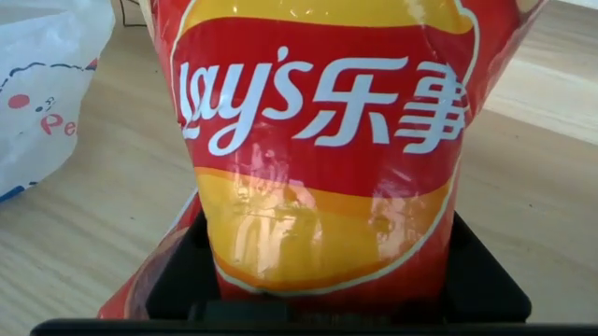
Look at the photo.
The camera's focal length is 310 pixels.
Prompt: Depth to the point at x=29, y=229, please. (Unit: centimeters)
Response: From the lens, the point at x=29, y=229 is about 21.7 cm away.

Prompt: Tell me how far into the scene the point at x=61, y=228 sits, measured from the camera. (Unit: centimeters)
Response: Seen from the camera, the point at x=61, y=228 lies at a depth of 22.0 cm.

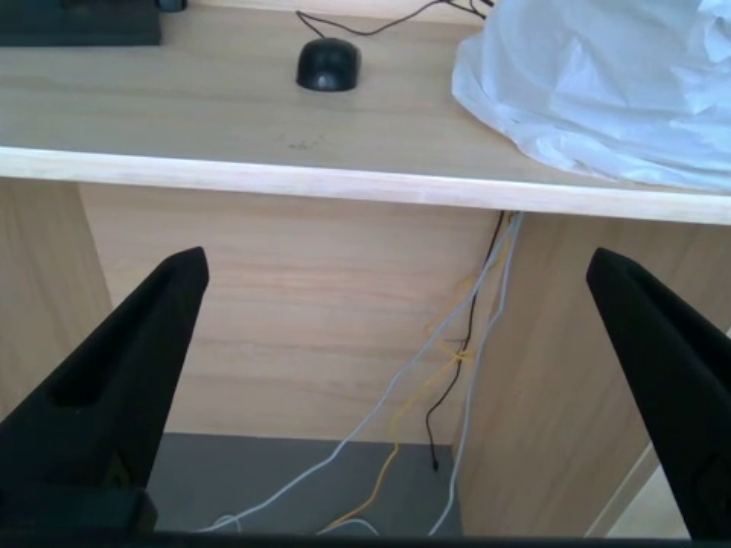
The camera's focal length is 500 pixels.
Prompt: Depth to the point at x=349, y=356, please. (Unit: centimeters)
Response: From the lens, the point at x=349, y=356 is about 106.3 cm away.

Prompt: Tell me how far into the scene the point at x=239, y=493 sits, measured from the camera. (Unit: centimeters)
Response: Seen from the camera, the point at x=239, y=493 lies at a depth of 111.0 cm.

